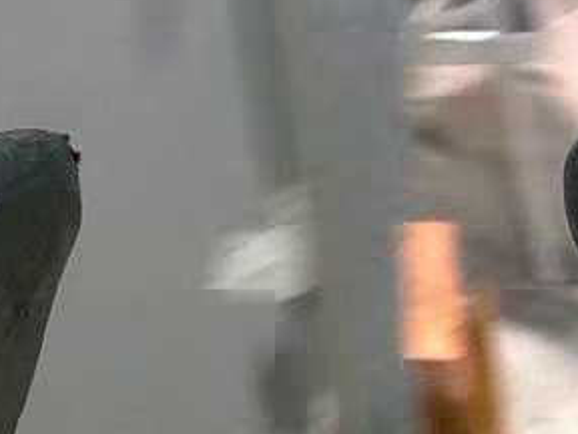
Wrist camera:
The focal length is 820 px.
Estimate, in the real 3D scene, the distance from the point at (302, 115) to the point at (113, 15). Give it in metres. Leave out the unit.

0.074

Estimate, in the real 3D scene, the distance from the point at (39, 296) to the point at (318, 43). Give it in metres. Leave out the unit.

0.195

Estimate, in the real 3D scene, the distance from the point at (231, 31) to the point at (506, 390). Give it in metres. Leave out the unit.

0.900

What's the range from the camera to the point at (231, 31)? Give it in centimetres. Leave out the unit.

26.5

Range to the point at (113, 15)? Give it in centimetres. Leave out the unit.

26.3

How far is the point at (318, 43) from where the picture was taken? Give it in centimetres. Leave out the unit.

26.9

